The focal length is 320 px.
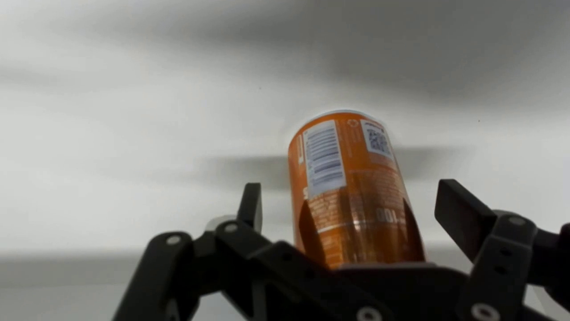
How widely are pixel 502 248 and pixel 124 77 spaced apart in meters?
0.16

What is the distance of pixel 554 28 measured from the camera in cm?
15.2

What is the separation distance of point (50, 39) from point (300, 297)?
14.3 cm

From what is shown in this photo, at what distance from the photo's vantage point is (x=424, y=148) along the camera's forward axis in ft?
0.68

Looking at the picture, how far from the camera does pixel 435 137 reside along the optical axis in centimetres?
19.9

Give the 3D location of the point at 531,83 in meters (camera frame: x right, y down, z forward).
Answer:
(0.129, -0.039, 0.172)

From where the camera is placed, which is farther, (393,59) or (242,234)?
(393,59)

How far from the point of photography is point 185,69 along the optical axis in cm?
15.1

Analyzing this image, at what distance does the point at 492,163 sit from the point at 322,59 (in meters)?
0.15

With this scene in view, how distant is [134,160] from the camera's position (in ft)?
0.64

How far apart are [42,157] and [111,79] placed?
0.08 m

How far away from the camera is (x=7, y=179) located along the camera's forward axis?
0.650ft

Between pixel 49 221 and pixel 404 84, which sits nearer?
pixel 404 84

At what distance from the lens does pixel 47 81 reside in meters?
0.15

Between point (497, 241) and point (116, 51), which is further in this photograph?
point (116, 51)

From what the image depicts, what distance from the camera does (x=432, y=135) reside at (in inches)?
7.79

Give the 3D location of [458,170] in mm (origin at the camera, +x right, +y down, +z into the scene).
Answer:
(117, 9, 224)
